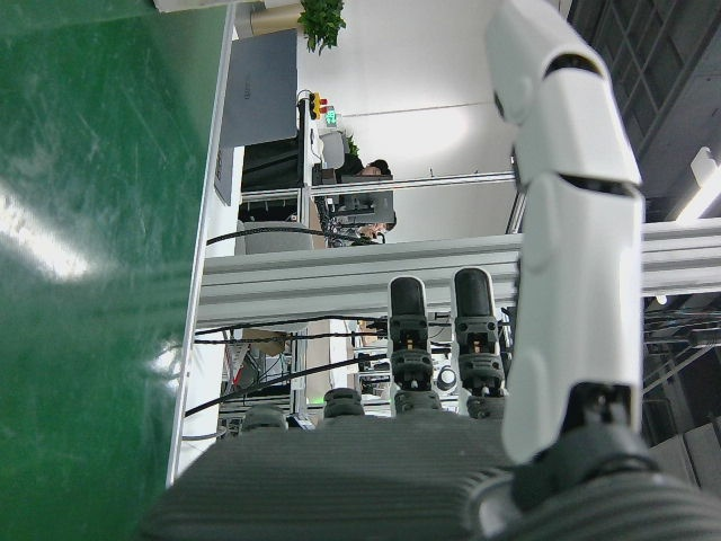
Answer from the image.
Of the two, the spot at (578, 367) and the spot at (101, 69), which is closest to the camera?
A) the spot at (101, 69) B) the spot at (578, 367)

B) the spot at (578, 367)

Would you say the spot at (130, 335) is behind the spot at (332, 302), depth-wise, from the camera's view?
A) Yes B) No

B) No

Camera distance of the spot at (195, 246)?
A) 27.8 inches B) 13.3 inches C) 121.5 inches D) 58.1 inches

B) 13.3 inches

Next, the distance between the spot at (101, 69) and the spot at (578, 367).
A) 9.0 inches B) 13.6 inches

A) 9.0 inches

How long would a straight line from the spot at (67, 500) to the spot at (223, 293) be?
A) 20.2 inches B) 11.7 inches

B) 11.7 inches

